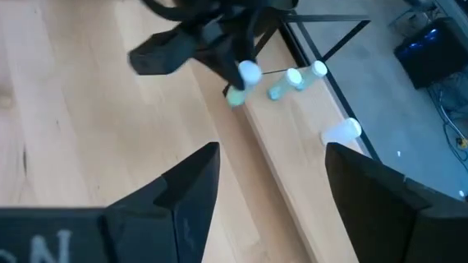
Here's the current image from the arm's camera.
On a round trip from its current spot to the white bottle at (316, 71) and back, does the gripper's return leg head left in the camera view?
yes
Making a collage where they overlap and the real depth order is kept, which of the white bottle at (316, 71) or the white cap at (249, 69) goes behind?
the white bottle
